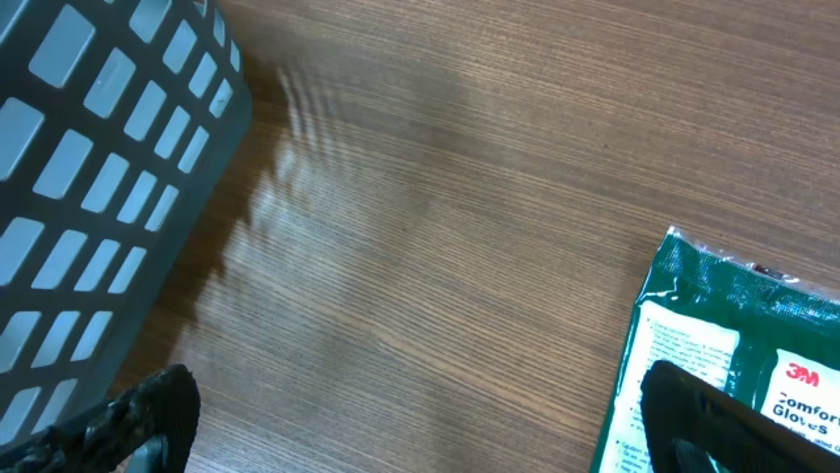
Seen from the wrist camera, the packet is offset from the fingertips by 6.8in to the right.
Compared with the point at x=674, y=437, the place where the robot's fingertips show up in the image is higher.
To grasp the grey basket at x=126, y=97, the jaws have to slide left.
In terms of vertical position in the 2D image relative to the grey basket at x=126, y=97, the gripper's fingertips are further down.
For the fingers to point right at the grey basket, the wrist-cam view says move up.
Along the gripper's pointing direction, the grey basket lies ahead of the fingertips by 4.6in.
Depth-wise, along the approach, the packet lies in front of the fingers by 4.7in.
